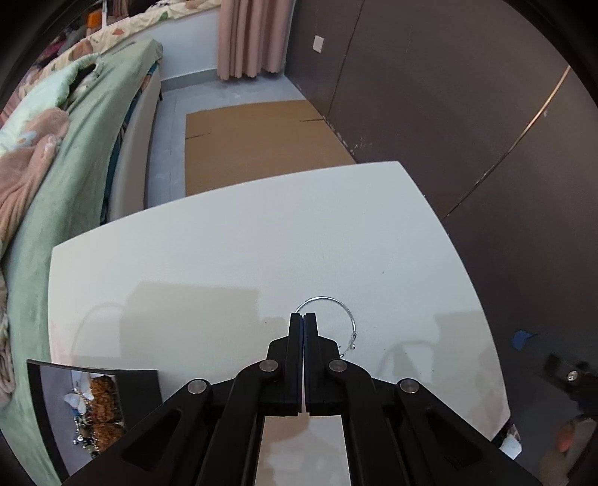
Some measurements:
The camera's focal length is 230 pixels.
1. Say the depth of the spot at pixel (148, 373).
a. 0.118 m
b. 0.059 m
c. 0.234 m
a
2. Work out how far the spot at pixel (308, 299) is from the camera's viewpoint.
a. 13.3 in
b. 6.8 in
b
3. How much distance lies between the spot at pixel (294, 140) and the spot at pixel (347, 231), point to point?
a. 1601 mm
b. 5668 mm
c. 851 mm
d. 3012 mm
c
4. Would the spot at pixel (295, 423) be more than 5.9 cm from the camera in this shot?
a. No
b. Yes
b
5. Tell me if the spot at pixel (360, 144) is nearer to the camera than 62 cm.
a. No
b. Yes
a
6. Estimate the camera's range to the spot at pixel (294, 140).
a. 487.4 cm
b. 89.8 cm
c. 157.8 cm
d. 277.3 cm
b
